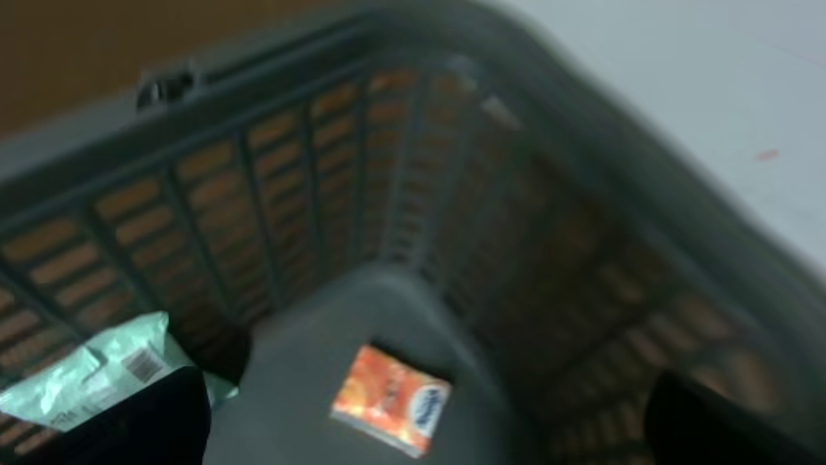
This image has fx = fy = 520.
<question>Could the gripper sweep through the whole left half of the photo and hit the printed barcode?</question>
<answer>yes</answer>
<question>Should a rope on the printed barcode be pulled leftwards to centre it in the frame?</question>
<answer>no</answer>
